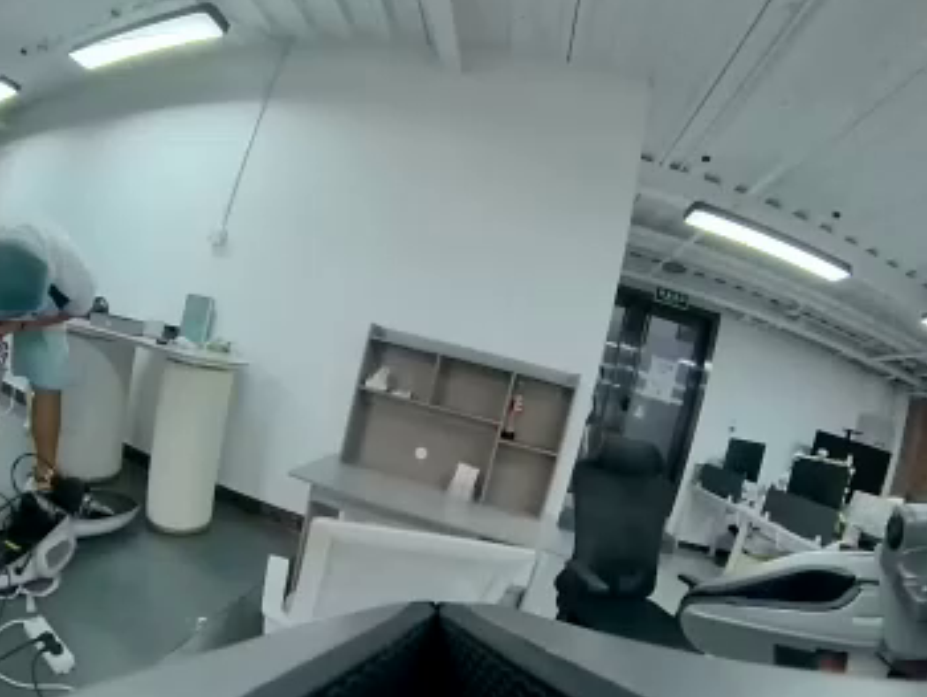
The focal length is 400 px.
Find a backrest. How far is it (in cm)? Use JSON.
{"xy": [358, 568], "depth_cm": 72.3}
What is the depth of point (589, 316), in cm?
165.3
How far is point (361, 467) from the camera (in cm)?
168.5
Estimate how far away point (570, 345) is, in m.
1.67
